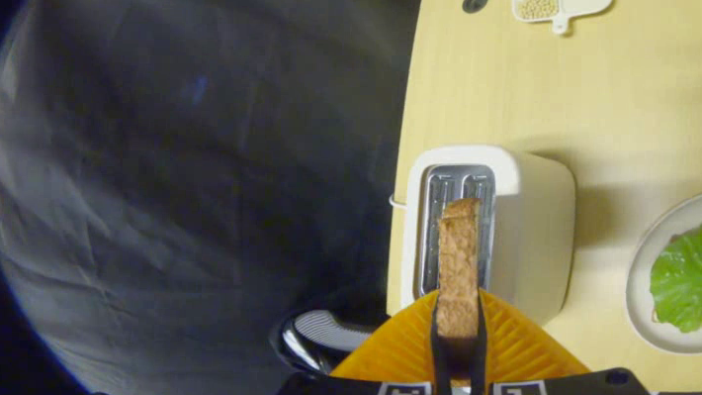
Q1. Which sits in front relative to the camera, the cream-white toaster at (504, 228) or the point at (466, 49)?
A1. the cream-white toaster at (504, 228)

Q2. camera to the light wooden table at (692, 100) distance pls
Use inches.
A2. about 7.3 inches

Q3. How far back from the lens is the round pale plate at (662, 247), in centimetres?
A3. about 21.3 centimetres

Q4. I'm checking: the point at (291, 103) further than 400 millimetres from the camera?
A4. yes

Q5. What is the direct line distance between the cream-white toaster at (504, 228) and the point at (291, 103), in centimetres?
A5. about 60.4 centimetres

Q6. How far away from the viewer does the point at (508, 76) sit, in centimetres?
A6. about 39.7 centimetres

